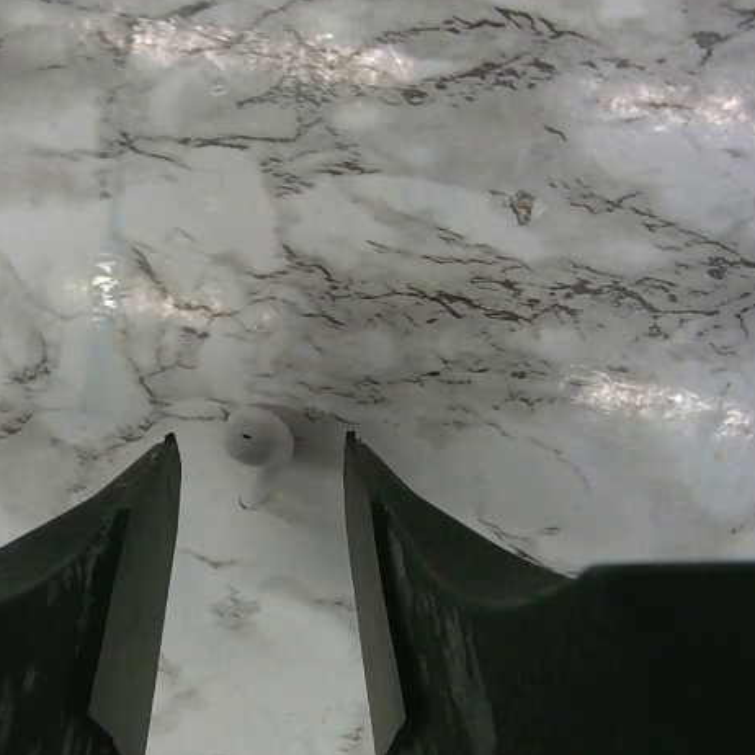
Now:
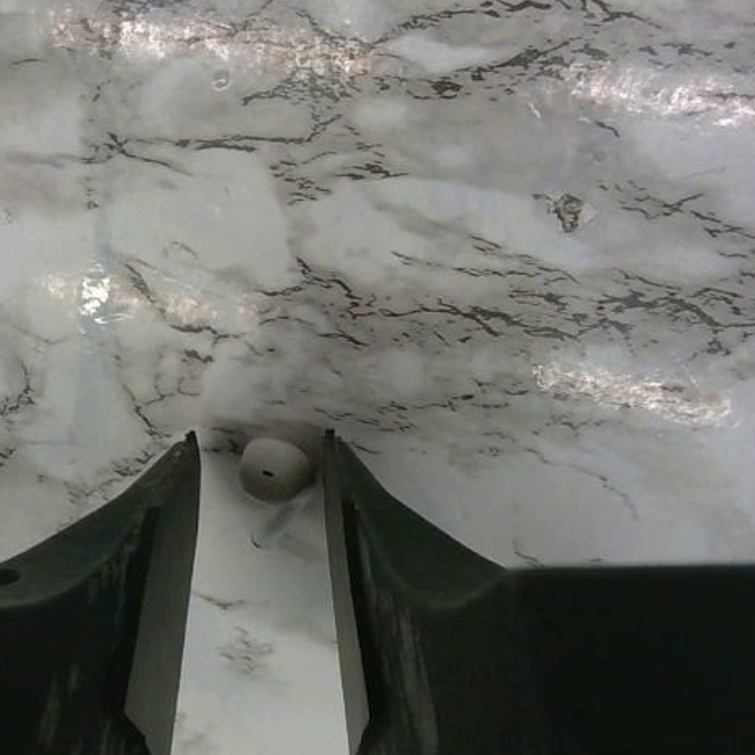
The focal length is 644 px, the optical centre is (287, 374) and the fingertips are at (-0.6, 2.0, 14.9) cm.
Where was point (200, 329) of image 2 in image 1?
[197, 307]
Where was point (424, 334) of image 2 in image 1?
[395, 315]
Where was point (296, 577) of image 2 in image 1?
[281, 539]
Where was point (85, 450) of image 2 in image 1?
[94, 417]
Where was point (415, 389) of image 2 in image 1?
[388, 366]
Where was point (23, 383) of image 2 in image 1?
[41, 354]
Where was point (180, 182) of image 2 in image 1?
[181, 175]
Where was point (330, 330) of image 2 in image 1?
[312, 311]
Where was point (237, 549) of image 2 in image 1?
[227, 512]
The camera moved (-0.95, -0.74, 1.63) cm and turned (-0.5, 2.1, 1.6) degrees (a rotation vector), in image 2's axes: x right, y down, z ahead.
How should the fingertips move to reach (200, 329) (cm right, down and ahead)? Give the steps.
Same point in image 1: (197, 307)
Lens distortion: small
Without the rotation = (197, 307) rotated by (0.5, -2.1, -1.6) degrees = (171, 304)
Shift in x = 171 - 200 = -29 px
Pixels from centre = 171 - 287 = -116 px
Depth = (focal length × move right - pixels from centre × move ahead) / shift = (644 × (-0.95) - (-116) × 1.63) / (-29) = (-611.8 - (-189.08)) / (-29) = -422.72 / (-29) = 14.6 cm
Right of the camera = (x - centre x) × depth / focal length = (200 - 287) × 14.6 / 644 = -2.0 cm
Down from the camera = (y - centre y) × depth / focal length = (329 - 374) × 14.6 / 644 = -1.0 cm
Offset = (right, down, depth) - fingertips = (-2.0, -1.0, 14.6) - (-0.6, 2.0, 14.9) = (-1.4, -3.0, -0.3) cm
Would closing now pinch that exact spot? no
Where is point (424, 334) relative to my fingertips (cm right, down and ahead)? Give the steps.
Same point in image 1: (395, 315)
Lens distortion: small
Without the rotation = (395, 315) rotated by (0.5, -2.1, -1.6) degrees = (369, 307)
Shift in x = 369 - 424 = -55 px
Pixels from centre = 369 - 287 = 82 px
Depth = (focal length × move right - pixels from centre × move ahead) / shift = (644 × (-0.95) - 82 × 1.63) / (-55) = (-611.8 - 133.66) / (-55) = -745.46 / (-55) = 13.6 cm
Right of the camera = (x - centre x) × depth / focal length = (424 - 287) × 13.6 / 644 = 2.9 cm
Down from the camera = (y - centre y) × depth / focal length = (334 - 374) × 13.6 / 644 = -0.8 cm
Offset = (right, down, depth) - fingertips = (2.9, -0.8, 13.6) - (-0.6, 2.0, 14.9) = (3.5, -2.8, -1.3) cm
Would closing now pinch that exact spot? no
